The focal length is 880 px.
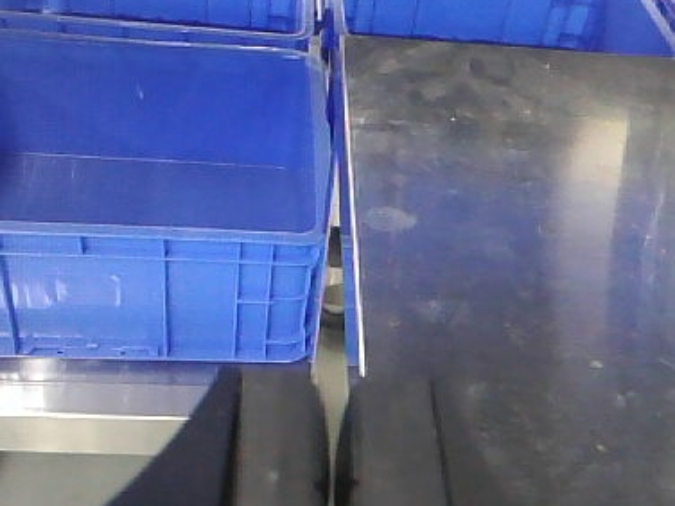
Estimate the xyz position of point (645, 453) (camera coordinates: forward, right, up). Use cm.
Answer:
(33.5, 11.4, -7.4)

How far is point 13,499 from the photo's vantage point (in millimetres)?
1061

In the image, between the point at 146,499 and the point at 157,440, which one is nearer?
the point at 146,499

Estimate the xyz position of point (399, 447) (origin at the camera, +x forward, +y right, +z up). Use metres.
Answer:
(0.102, 0.007, -0.022)

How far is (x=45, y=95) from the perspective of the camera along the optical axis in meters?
0.98

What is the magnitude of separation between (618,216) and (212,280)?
1.371ft

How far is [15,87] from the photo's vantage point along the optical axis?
38.06 inches

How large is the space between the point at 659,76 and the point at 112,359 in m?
0.54

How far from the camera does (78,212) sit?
0.97 metres

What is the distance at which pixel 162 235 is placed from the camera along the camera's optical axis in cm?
72.7

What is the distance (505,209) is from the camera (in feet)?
1.42

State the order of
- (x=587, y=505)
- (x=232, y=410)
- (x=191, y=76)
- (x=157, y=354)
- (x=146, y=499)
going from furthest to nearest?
1. (x=191, y=76)
2. (x=157, y=354)
3. (x=587, y=505)
4. (x=232, y=410)
5. (x=146, y=499)

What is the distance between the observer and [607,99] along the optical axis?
1.699 feet

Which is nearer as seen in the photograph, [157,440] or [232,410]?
[232,410]

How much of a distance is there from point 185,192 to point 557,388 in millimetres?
724

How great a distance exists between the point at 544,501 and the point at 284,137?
777 mm

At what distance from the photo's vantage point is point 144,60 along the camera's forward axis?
0.96m
